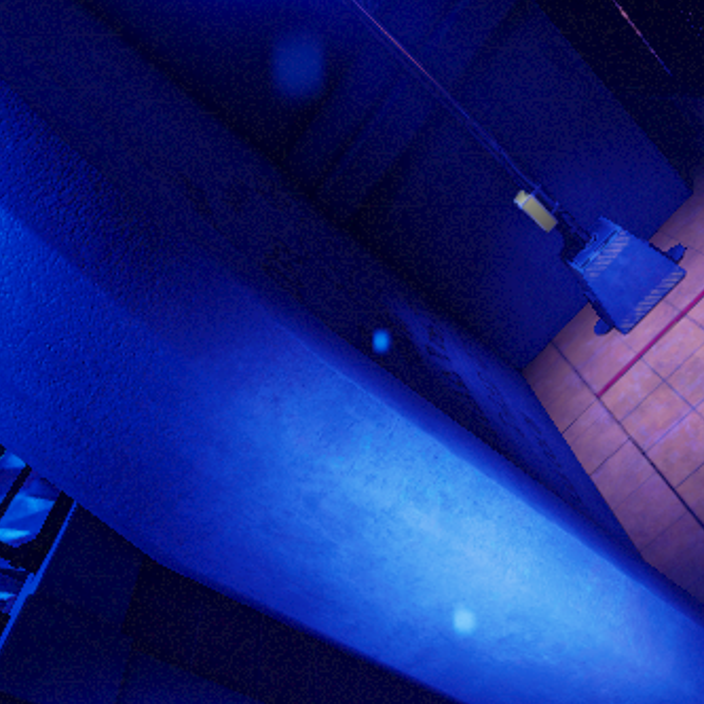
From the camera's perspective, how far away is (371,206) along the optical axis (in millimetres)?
9256

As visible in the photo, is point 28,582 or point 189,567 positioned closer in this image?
point 189,567

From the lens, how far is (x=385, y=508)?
336 cm

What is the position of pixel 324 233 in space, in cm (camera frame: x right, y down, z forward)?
(-26, -124, 793)

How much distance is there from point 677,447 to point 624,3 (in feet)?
17.8

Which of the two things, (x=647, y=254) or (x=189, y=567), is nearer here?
(x=189, y=567)

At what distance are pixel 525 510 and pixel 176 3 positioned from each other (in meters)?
7.54

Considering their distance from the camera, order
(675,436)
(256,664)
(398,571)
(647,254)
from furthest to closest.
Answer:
(647,254)
(675,436)
(256,664)
(398,571)

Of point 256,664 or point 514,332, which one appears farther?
point 514,332

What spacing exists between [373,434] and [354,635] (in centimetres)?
123

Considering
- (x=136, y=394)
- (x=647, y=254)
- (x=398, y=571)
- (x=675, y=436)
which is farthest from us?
(x=647, y=254)

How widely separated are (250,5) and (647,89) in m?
5.46

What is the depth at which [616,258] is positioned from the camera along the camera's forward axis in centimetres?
841

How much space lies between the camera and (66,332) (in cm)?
327

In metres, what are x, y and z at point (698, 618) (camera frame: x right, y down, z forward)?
(2.51, 1.92, 4.42)

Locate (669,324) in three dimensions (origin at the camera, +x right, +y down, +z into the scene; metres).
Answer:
(3.89, -0.30, 8.06)

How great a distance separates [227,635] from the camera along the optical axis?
461 cm

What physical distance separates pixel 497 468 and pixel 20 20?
5.14 metres

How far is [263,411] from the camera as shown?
320cm

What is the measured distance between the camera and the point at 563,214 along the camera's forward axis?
853 centimetres

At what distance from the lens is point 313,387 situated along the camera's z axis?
3319 millimetres

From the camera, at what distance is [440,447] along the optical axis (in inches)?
141

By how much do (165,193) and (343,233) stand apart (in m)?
5.13
